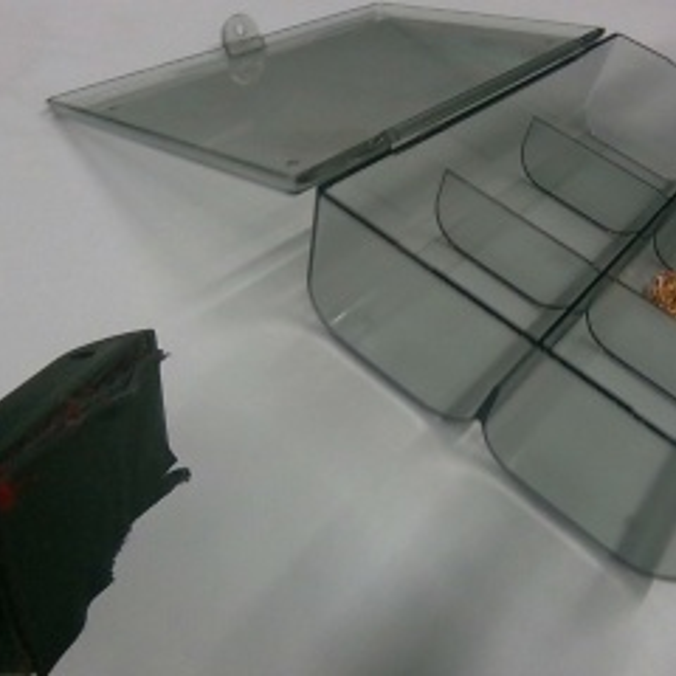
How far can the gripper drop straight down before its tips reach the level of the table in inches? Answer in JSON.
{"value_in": 1.9}

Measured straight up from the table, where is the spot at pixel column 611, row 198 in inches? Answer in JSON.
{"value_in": 0.0}

